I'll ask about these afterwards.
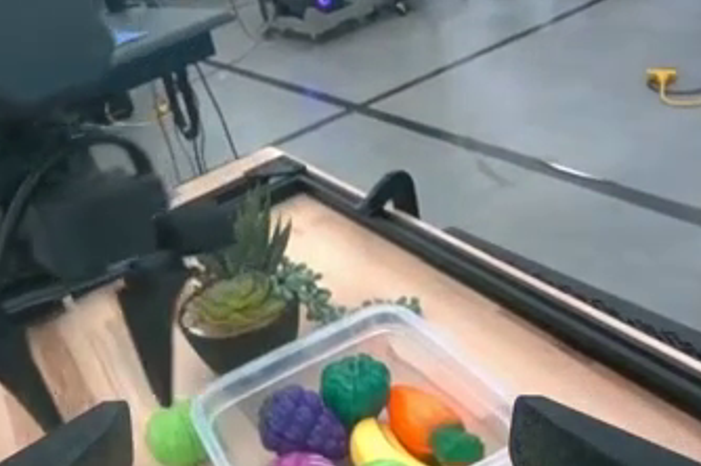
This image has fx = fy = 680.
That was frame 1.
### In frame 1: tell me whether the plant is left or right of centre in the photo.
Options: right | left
left

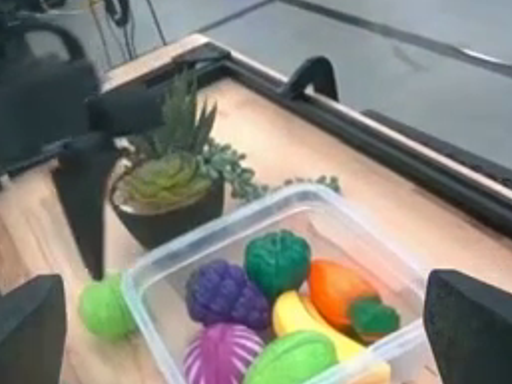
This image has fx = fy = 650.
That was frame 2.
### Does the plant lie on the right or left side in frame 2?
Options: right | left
left

